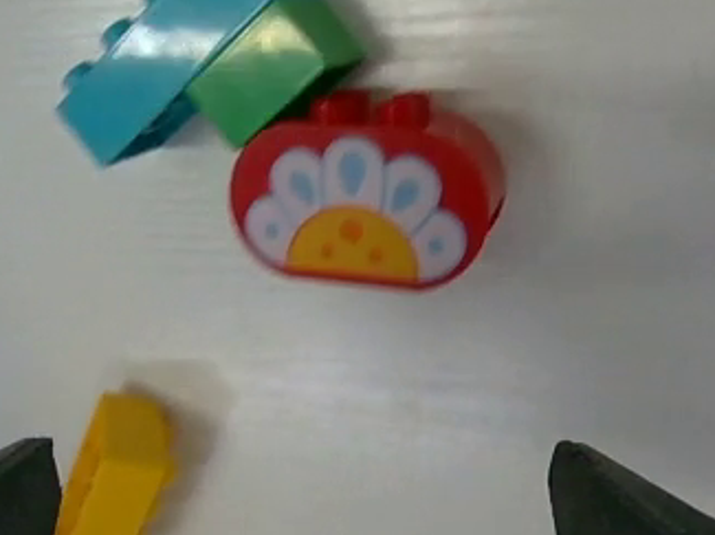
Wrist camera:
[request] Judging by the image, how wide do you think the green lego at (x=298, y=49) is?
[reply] about 0.8 in
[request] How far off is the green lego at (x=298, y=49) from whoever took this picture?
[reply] about 7.5 in
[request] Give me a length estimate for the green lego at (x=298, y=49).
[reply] about 1.5 in
